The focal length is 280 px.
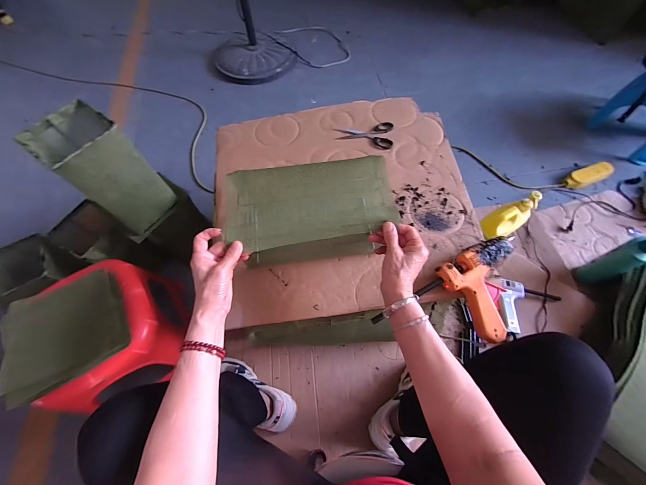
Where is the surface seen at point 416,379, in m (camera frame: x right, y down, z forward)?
(0.127, 0.186, 0.374)

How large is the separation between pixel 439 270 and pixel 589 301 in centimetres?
62.1

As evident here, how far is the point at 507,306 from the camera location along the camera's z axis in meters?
0.804

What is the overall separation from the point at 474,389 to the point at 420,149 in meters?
0.536

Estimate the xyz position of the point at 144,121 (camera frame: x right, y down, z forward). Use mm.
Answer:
(-816, -551, 1260)

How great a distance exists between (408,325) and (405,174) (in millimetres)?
393

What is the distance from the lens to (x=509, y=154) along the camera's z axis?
45.88 inches

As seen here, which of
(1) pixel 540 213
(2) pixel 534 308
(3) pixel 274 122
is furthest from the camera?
(1) pixel 540 213

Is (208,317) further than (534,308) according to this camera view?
No

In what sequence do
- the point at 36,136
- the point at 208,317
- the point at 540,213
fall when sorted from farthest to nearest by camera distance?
the point at 540,213 > the point at 36,136 > the point at 208,317

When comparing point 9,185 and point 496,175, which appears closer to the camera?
point 496,175

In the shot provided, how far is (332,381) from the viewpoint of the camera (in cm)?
76.9

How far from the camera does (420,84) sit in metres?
1.314

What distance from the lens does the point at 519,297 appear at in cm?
82.1

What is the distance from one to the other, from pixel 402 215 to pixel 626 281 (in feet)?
2.297

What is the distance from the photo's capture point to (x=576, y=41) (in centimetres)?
148.2

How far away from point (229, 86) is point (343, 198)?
1218 millimetres

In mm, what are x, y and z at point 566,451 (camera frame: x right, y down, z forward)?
(340, 291, 386)

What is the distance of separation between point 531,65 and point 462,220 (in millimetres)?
1201

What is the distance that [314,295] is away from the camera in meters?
0.541

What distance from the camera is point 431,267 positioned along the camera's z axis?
0.550 metres

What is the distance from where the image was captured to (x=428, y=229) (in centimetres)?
59.3

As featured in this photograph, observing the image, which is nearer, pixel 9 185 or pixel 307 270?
pixel 307 270
